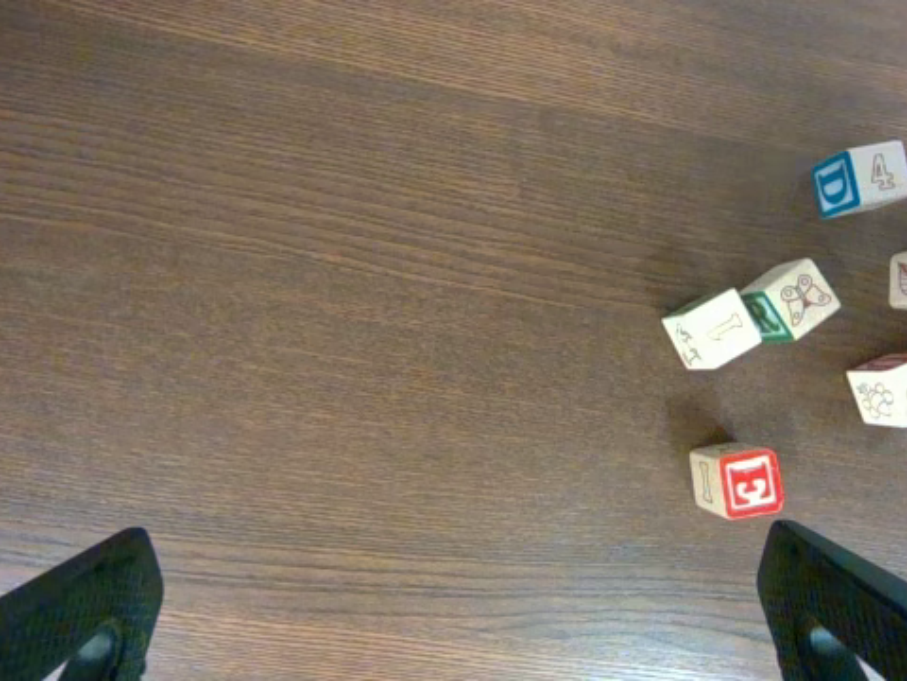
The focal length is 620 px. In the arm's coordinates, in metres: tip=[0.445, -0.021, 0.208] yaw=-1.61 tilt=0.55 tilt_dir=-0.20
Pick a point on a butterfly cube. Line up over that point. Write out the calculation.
Butterfly cube: at (860, 178)
Going straight down, the gripper lands at: (420, 444)
Gap right in the image ≈ 0.220 m
Gap up in the image ≈ 0.137 m
Image right, in the arm's axes = (cos(yaw), sin(yaw)) = (cos(-1.61), sin(-1.61)) = (-0.039, -0.999)
Image up, in the arm's axes = (-sin(yaw), cos(yaw)) = (0.999, -0.039)
Move = gap right × image right + gap up × image up = 0.220 × (-0.039, -0.999) + 0.137 × (0.999, -0.039) = (0.128, -0.225) m
Target = tip + move = (0.445, -0.021) + (0.128, -0.225) = (0.573, -0.246) m
Length of the move = √(0.128² + (-0.225)²) = 0.259 m
Lined up before moving (within 0.02 m)? 0.259 ≥ 0.02, so no
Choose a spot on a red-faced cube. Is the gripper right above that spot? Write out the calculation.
Red-faced cube: at (734, 470)
Going straight down, the gripper lands at: (420, 444)
Gap right in the image ≈ 0.151 m
Gap up in the image ≈ -0.010 m
Image right, in the arm's axes = (cos(yaw), sin(yaw)) = (cos(-1.61), sin(-1.61)) = (-0.039, -0.999)
Image up, in the arm's axes = (-sin(yaw), cos(yaw)) = (0.999, -0.039)
Move = gap right × image right + gap up × image up = 0.151 × (-0.039, -0.999) + (-0.010) × (0.999, -0.039) = (-0.016, -0.150) m
Target = tip + move = (0.445, -0.021) + (-0.016, -0.150) = (0.429, -0.171) m
Length of the move = √((-0.016)² + (-0.150)²) = 0.151 m
Lined up (within 0.02 m)? 0.151 ≥ 0.02, so no
